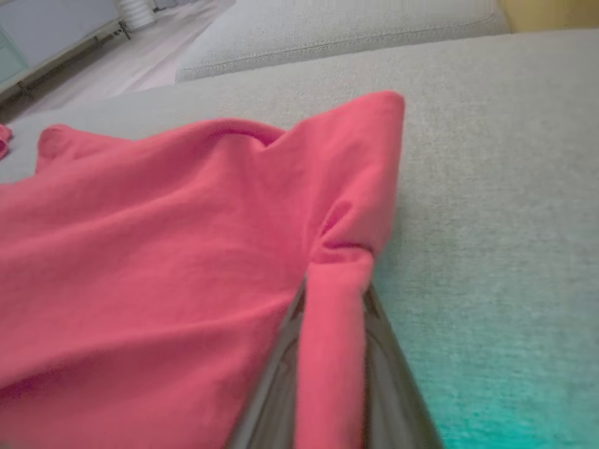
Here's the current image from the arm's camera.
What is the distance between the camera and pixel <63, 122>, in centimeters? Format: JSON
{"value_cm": 34.0}
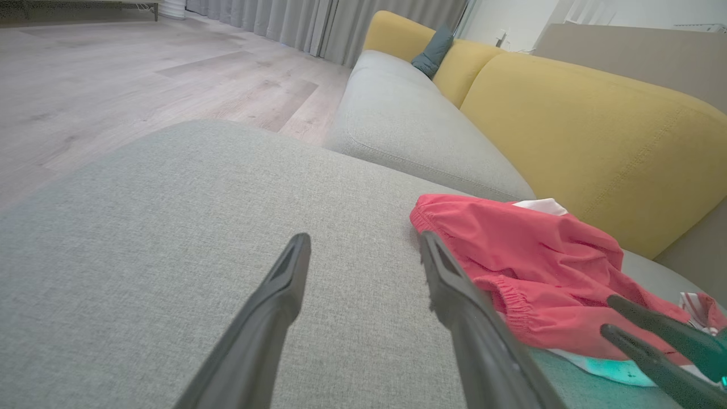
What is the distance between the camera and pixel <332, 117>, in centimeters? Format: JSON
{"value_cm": 170.4}
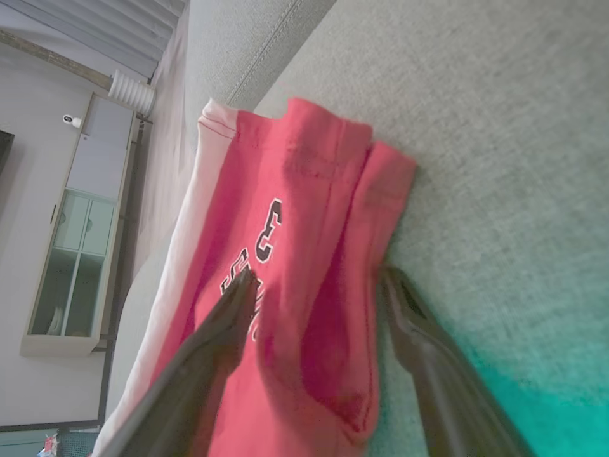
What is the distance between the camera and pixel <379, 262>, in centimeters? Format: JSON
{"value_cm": 10.0}
